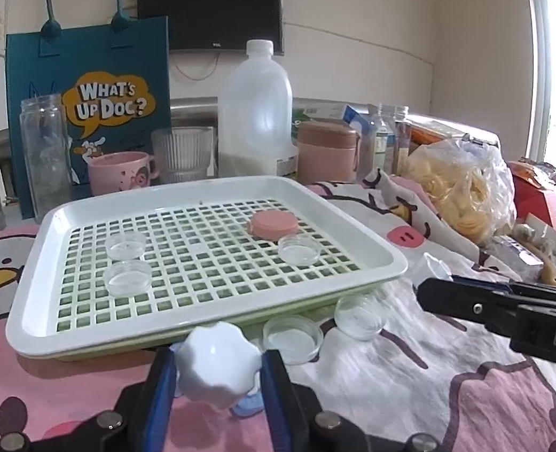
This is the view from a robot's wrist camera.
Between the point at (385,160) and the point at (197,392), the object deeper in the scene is the point at (385,160).
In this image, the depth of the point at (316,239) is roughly 34.5 cm.
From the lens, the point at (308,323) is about 22.7 cm away.
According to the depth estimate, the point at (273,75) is 44.1 cm from the camera.
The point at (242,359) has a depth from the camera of 10.9 cm.
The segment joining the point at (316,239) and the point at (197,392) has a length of 25.6 cm.
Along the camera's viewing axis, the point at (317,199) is 39.0 cm out.
